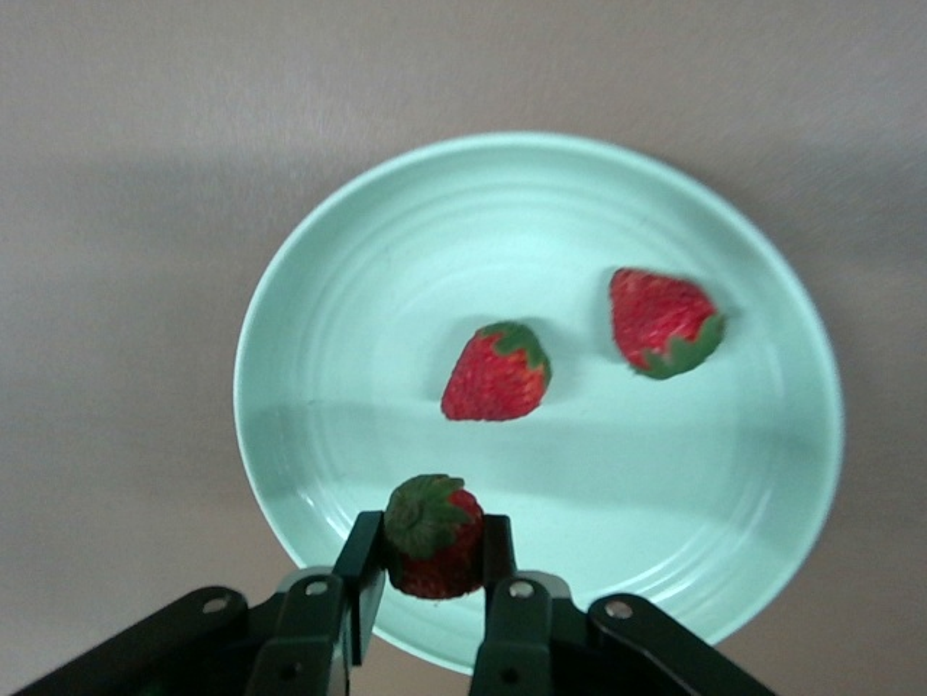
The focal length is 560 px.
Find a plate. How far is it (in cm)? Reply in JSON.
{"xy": [681, 492], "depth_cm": 20.0}
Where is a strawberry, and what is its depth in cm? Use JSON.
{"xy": [500, 377], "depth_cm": 17.4}
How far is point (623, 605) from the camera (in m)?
0.109
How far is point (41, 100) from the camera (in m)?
0.208
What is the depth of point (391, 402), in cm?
21.4
